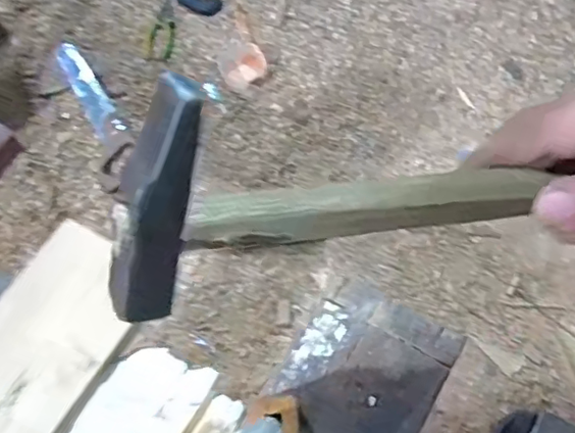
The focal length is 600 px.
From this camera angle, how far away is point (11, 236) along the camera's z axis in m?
1.183

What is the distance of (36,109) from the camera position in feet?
4.190

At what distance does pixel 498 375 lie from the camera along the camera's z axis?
1.058 meters

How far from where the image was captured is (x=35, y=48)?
4.425ft

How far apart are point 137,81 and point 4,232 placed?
16.07 inches

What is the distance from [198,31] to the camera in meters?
1.354

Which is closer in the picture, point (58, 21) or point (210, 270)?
point (210, 270)

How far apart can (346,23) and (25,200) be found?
785mm

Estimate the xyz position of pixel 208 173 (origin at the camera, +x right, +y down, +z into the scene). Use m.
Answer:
(-0.159, -0.087, 1.214)

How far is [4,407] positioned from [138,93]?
2.782 ft

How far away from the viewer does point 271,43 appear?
4.397 ft

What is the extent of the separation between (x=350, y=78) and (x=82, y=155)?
58.9cm

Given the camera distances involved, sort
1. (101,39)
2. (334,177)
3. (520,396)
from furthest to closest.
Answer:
(101,39) → (334,177) → (520,396)

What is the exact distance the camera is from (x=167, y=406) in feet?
1.833

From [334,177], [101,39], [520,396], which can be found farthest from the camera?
[101,39]

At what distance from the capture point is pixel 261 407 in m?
0.465

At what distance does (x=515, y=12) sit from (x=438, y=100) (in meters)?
0.297

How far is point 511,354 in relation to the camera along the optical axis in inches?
42.33

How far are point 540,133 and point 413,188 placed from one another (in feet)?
0.203

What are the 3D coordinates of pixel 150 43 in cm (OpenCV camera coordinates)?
(-30.5, -38.4, 133.6)

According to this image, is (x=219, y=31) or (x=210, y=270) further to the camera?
(x=219, y=31)

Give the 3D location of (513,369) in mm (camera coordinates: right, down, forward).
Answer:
(399, 269, 1063)

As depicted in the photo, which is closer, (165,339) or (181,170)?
(181,170)
